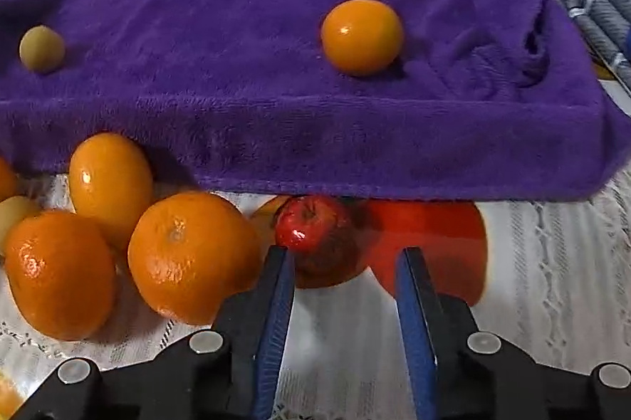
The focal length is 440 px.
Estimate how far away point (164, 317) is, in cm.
12.6
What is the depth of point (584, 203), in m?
0.15
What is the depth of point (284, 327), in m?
0.10
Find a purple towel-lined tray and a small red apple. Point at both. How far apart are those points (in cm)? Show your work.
Purple towel-lined tray: pixel (187, 22), depth ≈ 22.8 cm
Small red apple: pixel (314, 228), depth ≈ 12.9 cm
Difference across the image ≈ 12.3 cm
Depth difference = 22.8 - 12.9 = 9.9 cm
Straight-line distance = √(difference across the image² + depth difference²) = √(12.3² + 9.9²) = 15.8 cm
